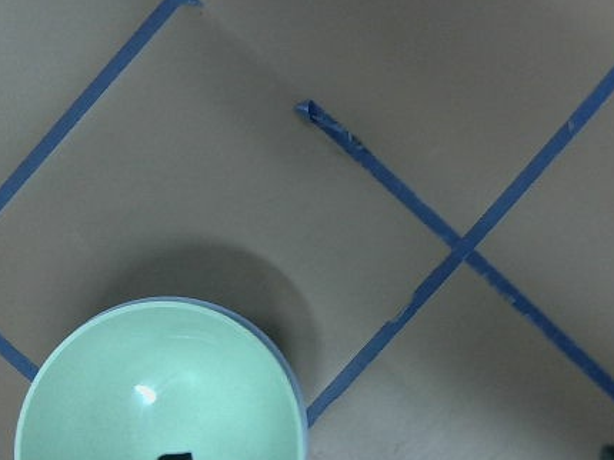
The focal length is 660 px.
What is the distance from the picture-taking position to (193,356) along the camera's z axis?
414mm

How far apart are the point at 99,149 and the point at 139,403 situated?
165 mm

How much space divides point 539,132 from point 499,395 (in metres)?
0.173

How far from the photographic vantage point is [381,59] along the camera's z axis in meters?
0.425

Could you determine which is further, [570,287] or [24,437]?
[570,287]

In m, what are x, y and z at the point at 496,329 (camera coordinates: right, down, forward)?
(0.123, 0.065, 0.426)

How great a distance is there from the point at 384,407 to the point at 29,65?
32.0 centimetres

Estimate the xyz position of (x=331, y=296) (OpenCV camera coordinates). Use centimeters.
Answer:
(1.6, 4.3, 43.1)

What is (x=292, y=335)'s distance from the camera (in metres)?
0.433

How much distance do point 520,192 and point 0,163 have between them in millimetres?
336

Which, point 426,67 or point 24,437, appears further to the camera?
point 426,67

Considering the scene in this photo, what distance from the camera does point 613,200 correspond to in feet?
1.379

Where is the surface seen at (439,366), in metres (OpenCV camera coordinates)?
(0.086, 0.089, 0.428)

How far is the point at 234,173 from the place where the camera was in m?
0.432

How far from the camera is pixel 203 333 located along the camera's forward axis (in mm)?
396

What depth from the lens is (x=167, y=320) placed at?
1.248 feet

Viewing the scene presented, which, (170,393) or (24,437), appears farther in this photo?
(170,393)

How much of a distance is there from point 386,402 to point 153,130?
233mm

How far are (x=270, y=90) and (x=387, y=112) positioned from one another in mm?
77

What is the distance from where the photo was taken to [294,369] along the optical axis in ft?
1.420

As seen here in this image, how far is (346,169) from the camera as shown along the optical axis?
428 mm
